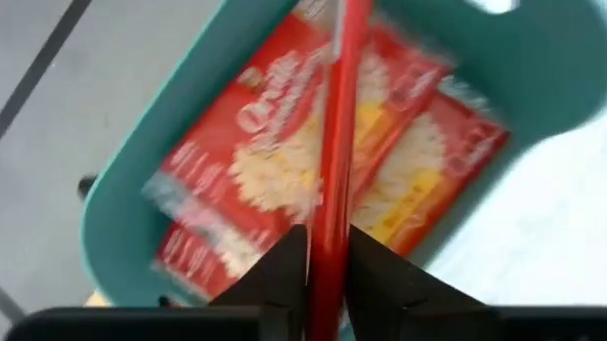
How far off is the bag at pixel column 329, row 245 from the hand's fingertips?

1.0 inches.

